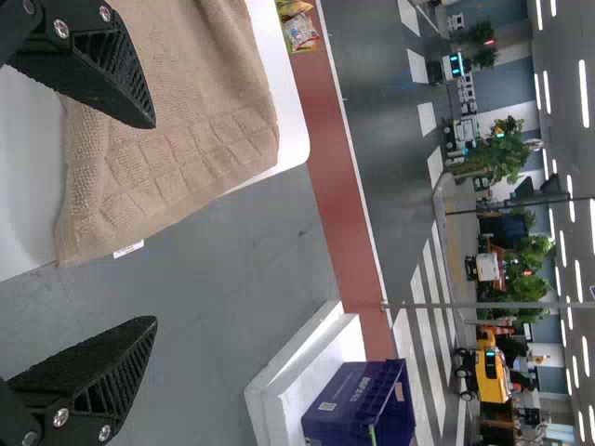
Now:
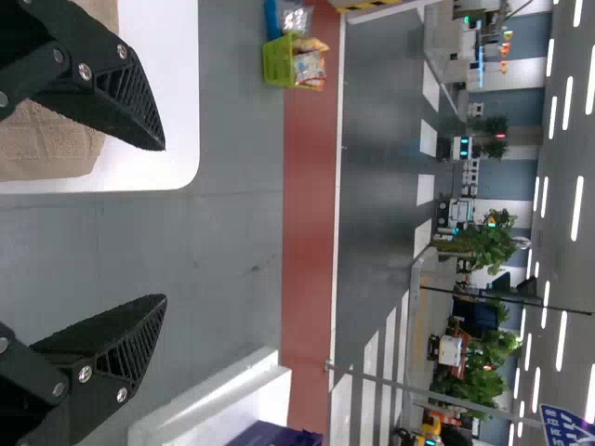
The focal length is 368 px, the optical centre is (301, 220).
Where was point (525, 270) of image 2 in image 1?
[543, 171]
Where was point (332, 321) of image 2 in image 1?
[376, 264]
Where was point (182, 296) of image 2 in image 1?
[251, 273]
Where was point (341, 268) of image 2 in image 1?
[372, 214]
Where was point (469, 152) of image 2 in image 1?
[461, 69]
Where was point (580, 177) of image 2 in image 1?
[581, 60]
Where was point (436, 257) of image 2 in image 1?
[453, 182]
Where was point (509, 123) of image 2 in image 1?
[493, 25]
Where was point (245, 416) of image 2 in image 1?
[334, 360]
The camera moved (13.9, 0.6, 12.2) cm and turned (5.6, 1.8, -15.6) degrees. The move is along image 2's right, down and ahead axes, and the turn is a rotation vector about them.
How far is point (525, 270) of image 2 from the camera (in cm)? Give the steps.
Same point in image 1: (543, 171)
Lens distortion: small
With the camera's turn undone = (543, 171) rotated by (-5.6, -1.8, 15.6) degrees = (526, 271)
Disparity in x = 526 − 525 = 1 px, too small to triangulate
Depth ≈ 1247.6 cm
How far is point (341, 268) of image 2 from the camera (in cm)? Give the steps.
Same point in image 1: (372, 214)
Lens distortion: small
With the camera's turn undone = (372, 214) rotated by (-5.6, -1.8, 15.6) degrees = (355, 267)
Disparity in x = 355 − 341 = 14 px
Pixels from centre = 355 − 301 = 54 px
Depth = (focal length × move right − pixels from centre × move ahead) ÷ disparity = (368 × 13.9 − 54 × 12.2) ÷ 14 = (5115.2 − 658.8) ÷ 14 = 4456.4 ÷ 14 = 318.3 cm
